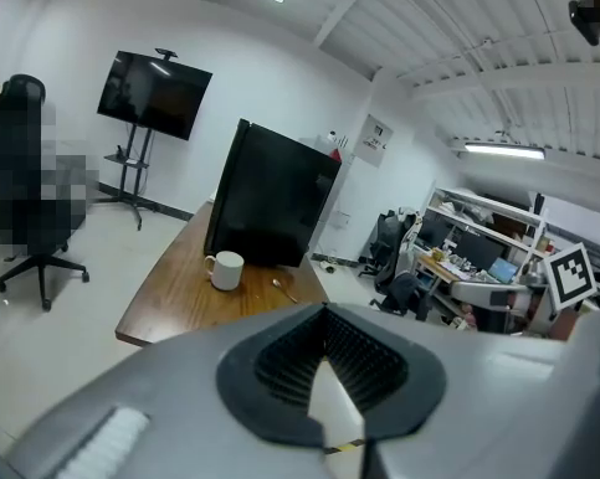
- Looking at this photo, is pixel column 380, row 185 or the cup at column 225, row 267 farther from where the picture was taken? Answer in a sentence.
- Of pixel column 380, row 185 and the cup at column 225, row 267, the more distant from the viewpoint is pixel column 380, row 185.
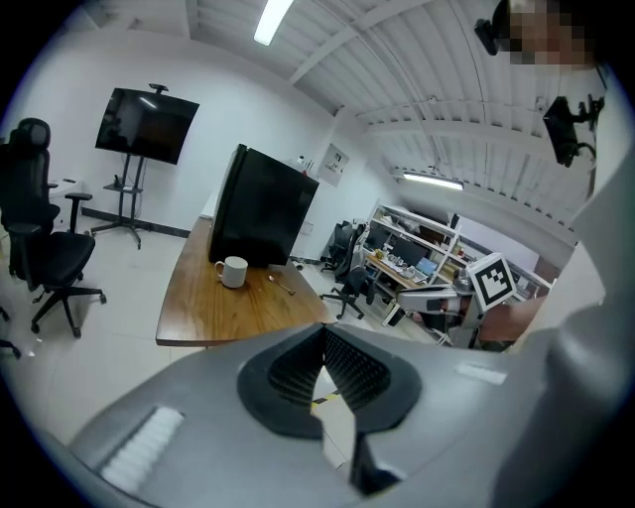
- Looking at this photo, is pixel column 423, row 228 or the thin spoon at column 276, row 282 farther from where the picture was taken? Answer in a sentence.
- Of pixel column 423, row 228 and the thin spoon at column 276, row 282, the more distant from the viewpoint is pixel column 423, row 228.
